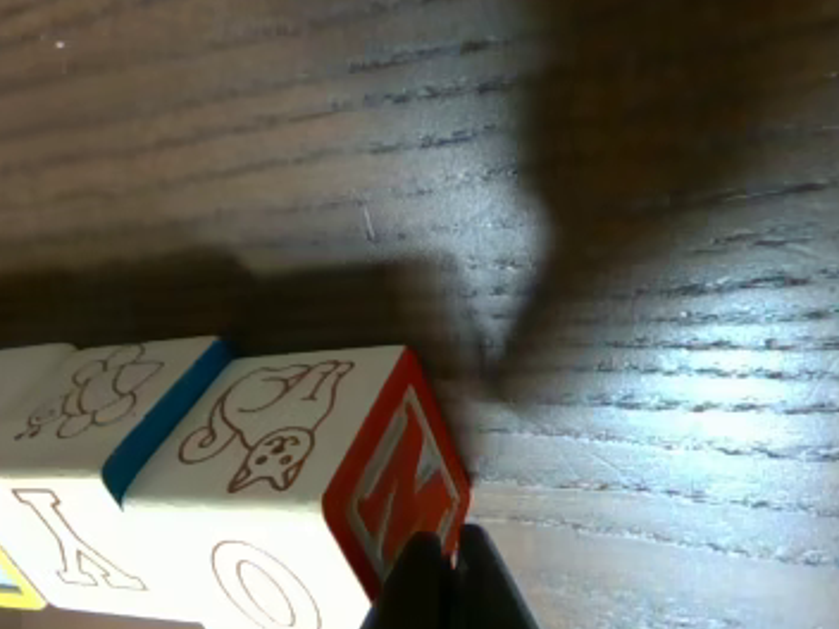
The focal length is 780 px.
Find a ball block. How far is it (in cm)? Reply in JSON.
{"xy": [46, 475], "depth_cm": 9.6}
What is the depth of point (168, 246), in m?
0.11
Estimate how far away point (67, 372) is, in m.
0.12
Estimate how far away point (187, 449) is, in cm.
9.8
